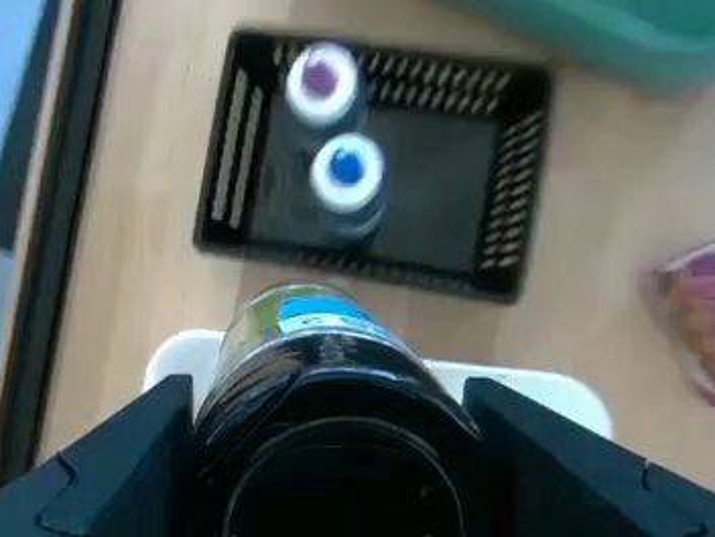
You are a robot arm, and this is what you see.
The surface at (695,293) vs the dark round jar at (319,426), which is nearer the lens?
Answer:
The dark round jar at (319,426)
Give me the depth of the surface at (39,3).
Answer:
120.3 cm
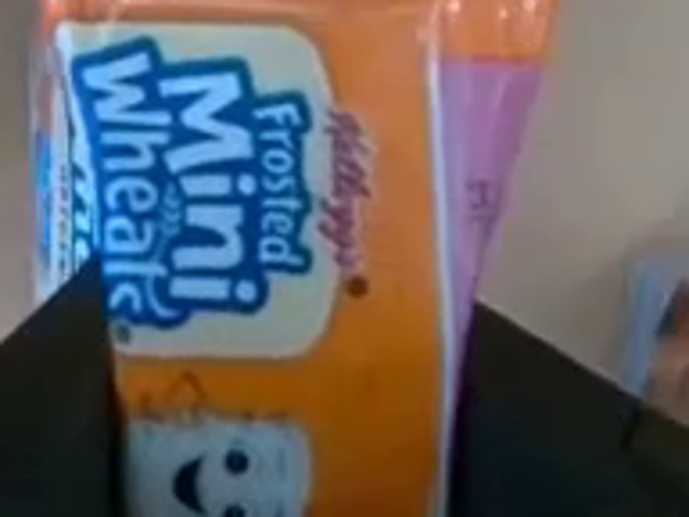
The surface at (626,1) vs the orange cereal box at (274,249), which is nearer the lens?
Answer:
The orange cereal box at (274,249)
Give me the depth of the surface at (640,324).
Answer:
22.5 cm
